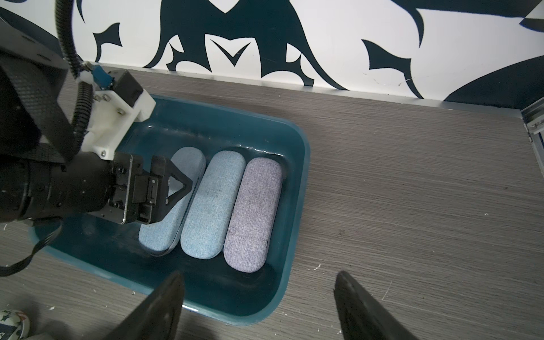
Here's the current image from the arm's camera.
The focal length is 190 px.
L/R offset from the jaws to the heathered light-blue oblong fabric case at (208,215) (centimeters): left by 7.5
fingertips → the teal storage box at (237,293) (centimeters): 18.8
remaining stroke from fingertips to the heathered light-blue oblong fabric case at (208,215) (centimeters): 14.7
